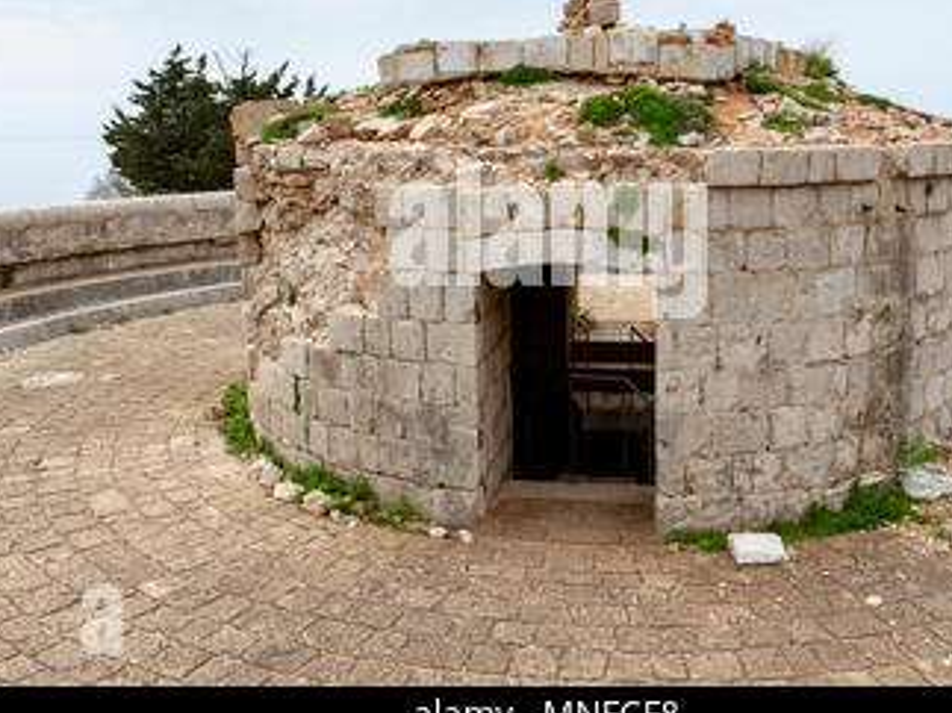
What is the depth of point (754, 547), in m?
5.67
